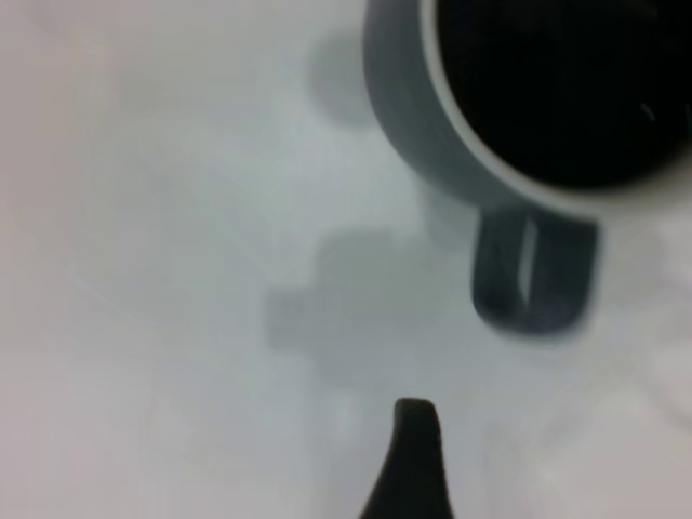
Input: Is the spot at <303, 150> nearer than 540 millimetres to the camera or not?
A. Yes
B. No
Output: A
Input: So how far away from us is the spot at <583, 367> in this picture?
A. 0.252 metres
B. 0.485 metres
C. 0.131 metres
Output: A
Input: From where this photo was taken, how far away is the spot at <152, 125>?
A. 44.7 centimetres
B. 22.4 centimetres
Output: B
